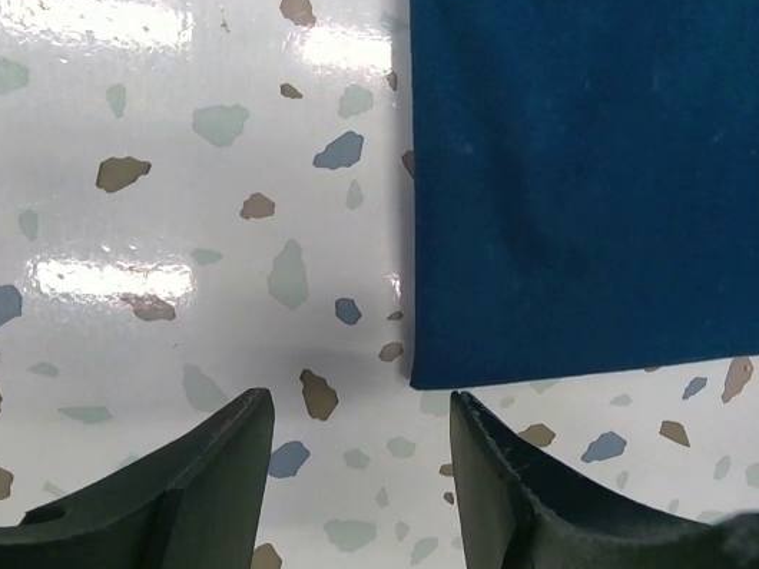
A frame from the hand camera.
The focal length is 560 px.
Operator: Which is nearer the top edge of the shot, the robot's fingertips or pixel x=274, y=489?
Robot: the robot's fingertips
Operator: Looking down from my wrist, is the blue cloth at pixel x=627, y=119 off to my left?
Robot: no
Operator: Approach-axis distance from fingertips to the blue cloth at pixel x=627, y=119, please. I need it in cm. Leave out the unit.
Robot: 7.4
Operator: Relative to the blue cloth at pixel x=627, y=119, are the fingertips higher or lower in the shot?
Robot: lower
